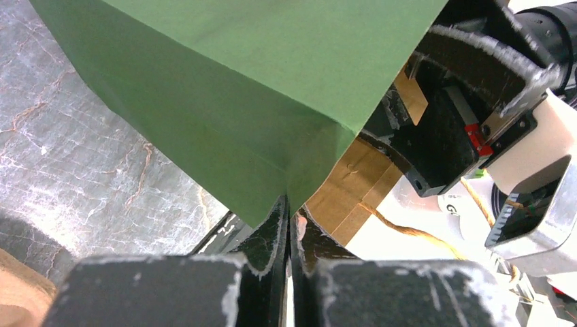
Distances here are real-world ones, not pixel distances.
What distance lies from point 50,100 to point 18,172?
65 millimetres

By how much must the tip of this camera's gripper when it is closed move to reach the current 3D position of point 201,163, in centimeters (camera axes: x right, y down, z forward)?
(-5.5, -1.9, 3.3)

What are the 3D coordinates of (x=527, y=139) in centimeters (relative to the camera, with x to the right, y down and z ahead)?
(11.2, -1.2, 13.9)

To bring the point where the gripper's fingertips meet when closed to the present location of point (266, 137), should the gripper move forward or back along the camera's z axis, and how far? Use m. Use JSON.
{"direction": "back", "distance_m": 0.033}

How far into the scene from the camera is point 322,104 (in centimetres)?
8.9

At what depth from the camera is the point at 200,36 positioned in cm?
11.1

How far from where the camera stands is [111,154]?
27.8 centimetres

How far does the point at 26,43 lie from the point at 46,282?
0.20 meters

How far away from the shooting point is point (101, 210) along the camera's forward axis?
0.891 ft

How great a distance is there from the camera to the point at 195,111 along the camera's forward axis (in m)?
0.14

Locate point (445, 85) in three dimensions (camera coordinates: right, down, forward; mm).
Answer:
(90, -47, 173)

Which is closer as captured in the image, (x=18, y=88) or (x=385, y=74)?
(x=385, y=74)

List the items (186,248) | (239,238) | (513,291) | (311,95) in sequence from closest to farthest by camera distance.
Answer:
(311,95)
(186,248)
(239,238)
(513,291)

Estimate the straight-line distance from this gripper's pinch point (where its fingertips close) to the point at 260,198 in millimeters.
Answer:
17

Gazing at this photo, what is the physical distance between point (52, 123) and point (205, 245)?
0.600 ft

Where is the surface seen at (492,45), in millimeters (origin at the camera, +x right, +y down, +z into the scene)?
(74, -44, 108)

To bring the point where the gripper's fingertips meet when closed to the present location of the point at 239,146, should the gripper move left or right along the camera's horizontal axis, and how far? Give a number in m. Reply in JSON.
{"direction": "left", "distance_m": 0.023}

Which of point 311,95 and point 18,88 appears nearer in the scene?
point 311,95

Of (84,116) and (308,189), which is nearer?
(308,189)

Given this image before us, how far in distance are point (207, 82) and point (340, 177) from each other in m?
0.15

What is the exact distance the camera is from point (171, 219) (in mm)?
306

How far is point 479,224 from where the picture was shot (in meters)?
0.61

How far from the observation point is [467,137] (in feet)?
0.53

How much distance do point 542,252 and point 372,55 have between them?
104 mm

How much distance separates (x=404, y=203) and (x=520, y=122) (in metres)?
0.40

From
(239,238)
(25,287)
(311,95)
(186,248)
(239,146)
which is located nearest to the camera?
(311,95)

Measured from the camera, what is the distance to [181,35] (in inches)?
4.46
